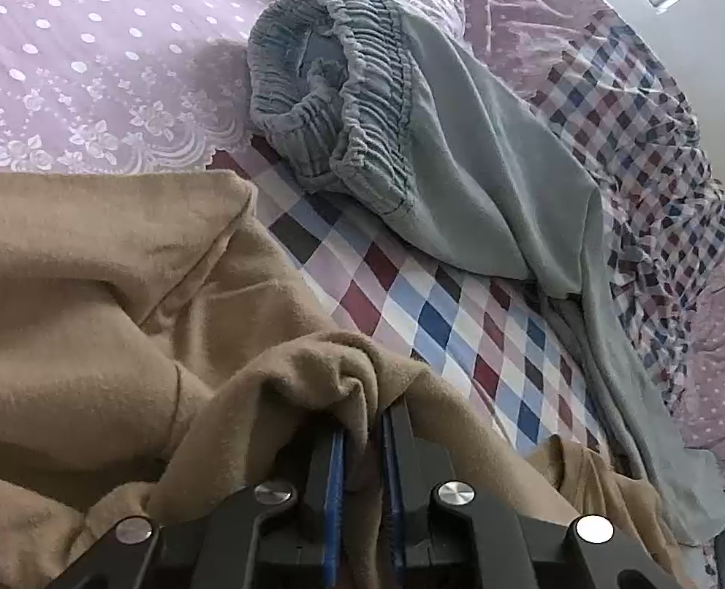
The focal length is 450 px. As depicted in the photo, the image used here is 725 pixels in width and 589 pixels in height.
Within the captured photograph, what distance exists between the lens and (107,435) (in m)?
0.080

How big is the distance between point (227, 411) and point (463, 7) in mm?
615

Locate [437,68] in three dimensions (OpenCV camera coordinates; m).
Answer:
(0.050, -0.151, 0.271)

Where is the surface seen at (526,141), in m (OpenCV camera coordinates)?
(0.142, -0.132, 0.356)

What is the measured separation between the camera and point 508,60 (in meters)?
0.542

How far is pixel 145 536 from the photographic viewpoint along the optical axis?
0.062 meters

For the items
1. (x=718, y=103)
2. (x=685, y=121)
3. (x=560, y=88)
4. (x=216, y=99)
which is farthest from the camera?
(x=718, y=103)

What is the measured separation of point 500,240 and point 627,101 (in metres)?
0.488

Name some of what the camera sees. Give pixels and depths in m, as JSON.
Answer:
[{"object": "tan garment", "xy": [2, 310], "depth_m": 0.076}, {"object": "grey-blue trousers", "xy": [439, 128], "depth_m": 0.265}, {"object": "bed", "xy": [75, 25], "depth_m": 0.179}]

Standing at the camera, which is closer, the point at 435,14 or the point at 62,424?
the point at 62,424

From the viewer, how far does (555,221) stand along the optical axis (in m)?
0.365

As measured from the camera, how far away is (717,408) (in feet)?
2.056

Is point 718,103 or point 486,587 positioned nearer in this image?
point 486,587

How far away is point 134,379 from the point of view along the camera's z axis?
87mm

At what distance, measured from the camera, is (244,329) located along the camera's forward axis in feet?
0.433

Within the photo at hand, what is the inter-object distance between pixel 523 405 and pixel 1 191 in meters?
0.306

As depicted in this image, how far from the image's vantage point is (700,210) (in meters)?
0.683

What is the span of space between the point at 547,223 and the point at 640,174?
1.473 ft
